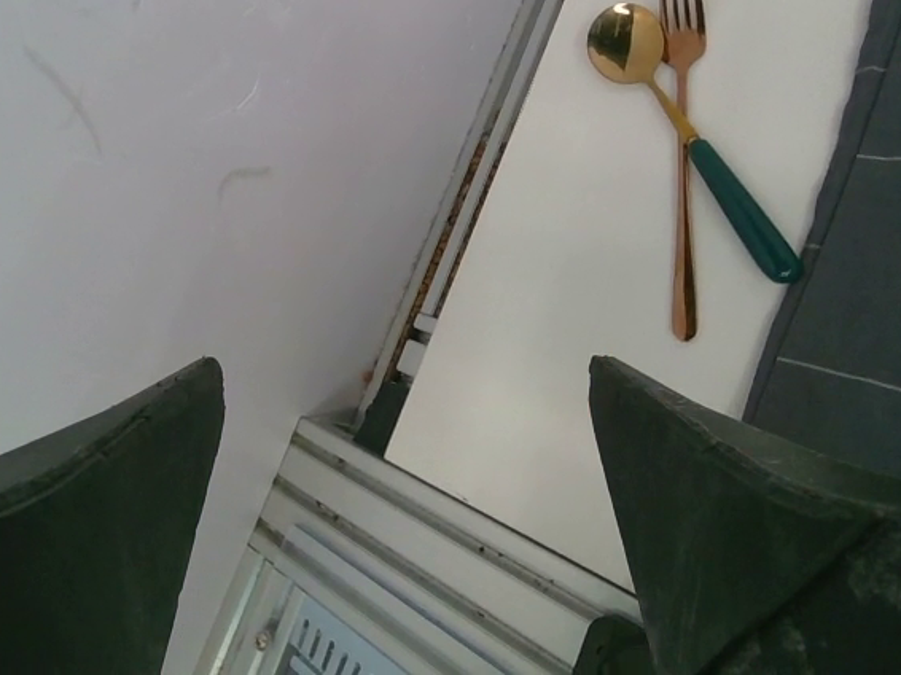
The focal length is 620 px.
If the dark grey checked cloth located at (834,387) were picked up and set down at the gold spoon located at (626,34), it would have traveled across the image to the left.
Horizontal move in the image needed to bring the dark grey checked cloth located at (834,387) to the copper fork located at (683,26): left.
Considering only the image's vertical axis, the way the dark grey checked cloth located at (834,387) lies from the gold spoon located at (626,34) is down.
